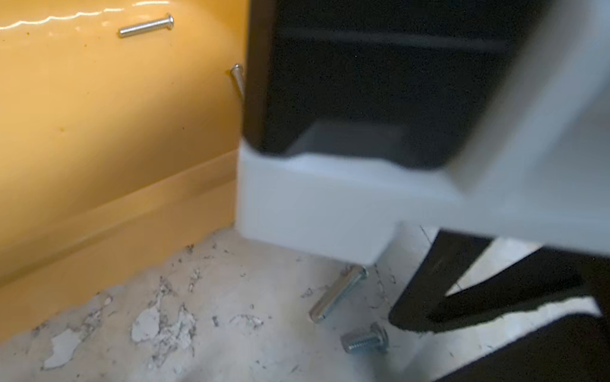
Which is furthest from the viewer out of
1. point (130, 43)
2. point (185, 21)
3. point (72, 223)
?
point (185, 21)

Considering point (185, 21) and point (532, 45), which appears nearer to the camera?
point (532, 45)

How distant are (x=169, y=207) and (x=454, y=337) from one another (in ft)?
0.471

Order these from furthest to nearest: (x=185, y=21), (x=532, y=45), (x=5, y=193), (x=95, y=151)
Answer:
(x=185, y=21) → (x=95, y=151) → (x=5, y=193) → (x=532, y=45)

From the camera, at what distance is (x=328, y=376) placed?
151 mm

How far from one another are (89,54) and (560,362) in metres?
0.208

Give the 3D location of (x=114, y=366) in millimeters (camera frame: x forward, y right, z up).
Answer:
(121, -64, -55)

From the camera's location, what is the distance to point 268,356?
14.6 centimetres

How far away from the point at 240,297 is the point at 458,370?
75 millimetres

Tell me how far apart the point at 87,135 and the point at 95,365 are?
9.1 centimetres

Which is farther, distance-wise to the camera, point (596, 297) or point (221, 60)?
point (221, 60)

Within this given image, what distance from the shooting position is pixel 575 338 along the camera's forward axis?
9.2 centimetres

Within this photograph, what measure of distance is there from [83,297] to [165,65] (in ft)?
0.408

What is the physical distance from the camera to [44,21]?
0.592 feet

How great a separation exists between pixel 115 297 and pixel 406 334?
0.387ft

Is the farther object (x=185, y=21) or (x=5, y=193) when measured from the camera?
(x=185, y=21)

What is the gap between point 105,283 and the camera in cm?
12.1

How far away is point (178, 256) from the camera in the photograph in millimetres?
152

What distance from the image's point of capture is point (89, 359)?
119mm

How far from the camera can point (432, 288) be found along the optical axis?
0.144 metres

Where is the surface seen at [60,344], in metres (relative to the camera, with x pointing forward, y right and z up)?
(0.118, -0.081, -0.048)

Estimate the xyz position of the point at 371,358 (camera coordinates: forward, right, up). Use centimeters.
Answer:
(16.2, 2.4, -6.1)

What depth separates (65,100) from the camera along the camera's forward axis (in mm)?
164
